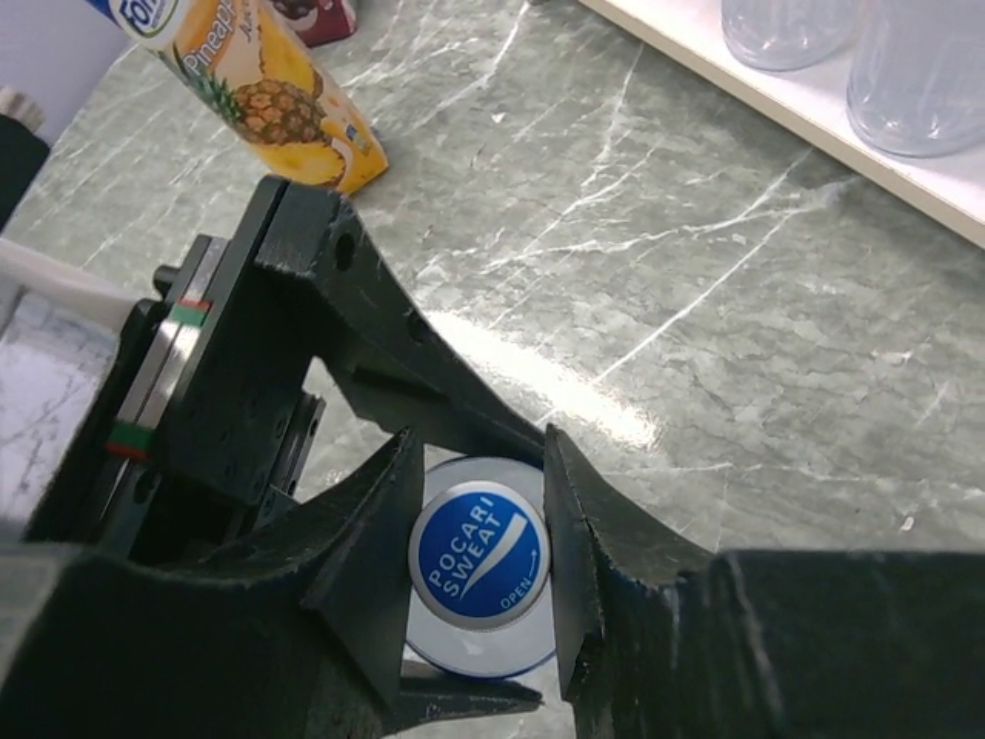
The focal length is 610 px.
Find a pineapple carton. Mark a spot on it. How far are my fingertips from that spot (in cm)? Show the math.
Where the fingertips would meet: at (482, 441), depth ≈ 14.9 cm
Pineapple carton: at (262, 93), depth ≈ 37.2 cm
Ahead = object depth - fingertip depth = 37.2 - 14.9 = 22.3 cm
Right of the fingertips ≈ -14.5 cm
Down from the fingertips ≈ -18.8 cm
Total distance = √(ahead² + right² + down²) = √(22.3² + (-14.5)² + (-18.8)²) = 32.6 cm
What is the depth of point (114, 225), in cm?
57.6
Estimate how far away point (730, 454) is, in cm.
32.3
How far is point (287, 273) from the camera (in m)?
0.115
